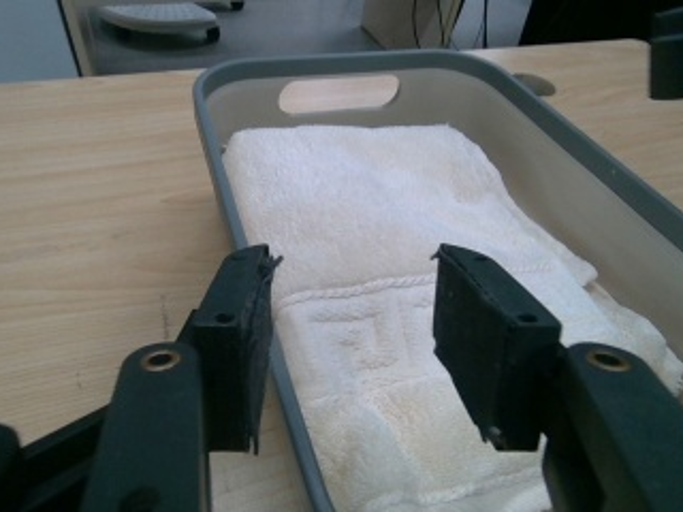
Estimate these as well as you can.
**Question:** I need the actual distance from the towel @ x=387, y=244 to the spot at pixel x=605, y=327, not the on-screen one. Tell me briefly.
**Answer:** About 10.1 centimeters, straight-line.

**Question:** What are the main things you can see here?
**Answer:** A folded towel in an open plastic bin, a wooden table under it, and two gripper fingers.

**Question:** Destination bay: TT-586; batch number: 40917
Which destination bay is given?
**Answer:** TT-586

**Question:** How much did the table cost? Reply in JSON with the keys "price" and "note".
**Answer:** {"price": null, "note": "The photo can't show what the table cost."}

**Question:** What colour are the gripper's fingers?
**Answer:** Black

